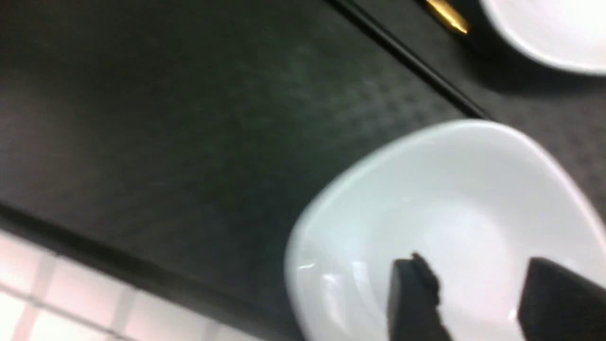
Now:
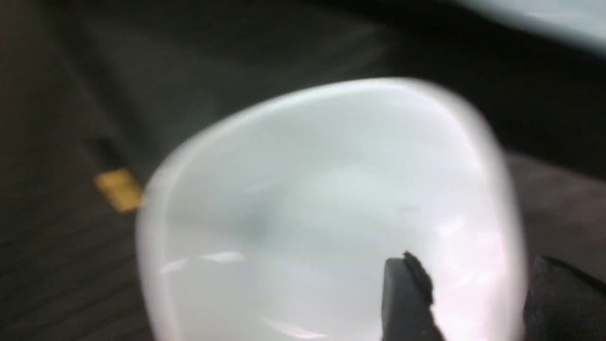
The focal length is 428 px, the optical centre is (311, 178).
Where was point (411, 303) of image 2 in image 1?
on the gripper
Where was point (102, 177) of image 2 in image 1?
out of view
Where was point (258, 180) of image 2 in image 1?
out of view
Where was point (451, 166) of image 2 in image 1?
out of view
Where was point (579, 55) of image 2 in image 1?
out of view
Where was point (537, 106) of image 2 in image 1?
out of view
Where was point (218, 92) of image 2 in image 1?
out of view
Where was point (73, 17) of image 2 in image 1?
out of view
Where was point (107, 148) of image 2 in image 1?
out of view
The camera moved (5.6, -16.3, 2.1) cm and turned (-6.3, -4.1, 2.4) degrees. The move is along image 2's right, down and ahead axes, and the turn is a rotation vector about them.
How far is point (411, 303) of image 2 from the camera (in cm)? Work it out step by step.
In image 1: it moves with the camera, so can't triangulate
Estimated depth ≈ 9.0 cm
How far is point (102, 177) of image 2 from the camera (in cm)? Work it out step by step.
In image 1: out of view, so can't triangulate
Estimated depth ≈ 19.7 cm
